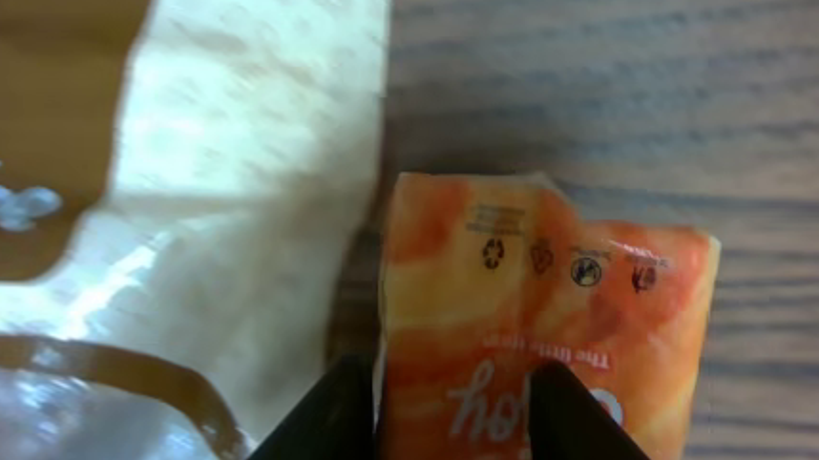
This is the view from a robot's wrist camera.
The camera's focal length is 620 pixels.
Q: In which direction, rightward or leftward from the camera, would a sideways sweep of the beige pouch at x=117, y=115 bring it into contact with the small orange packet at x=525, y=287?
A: rightward
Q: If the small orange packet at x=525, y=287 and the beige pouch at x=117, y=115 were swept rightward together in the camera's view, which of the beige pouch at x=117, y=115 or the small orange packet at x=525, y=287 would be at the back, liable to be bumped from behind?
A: the beige pouch
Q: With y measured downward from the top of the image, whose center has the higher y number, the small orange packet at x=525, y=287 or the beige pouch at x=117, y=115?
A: the small orange packet
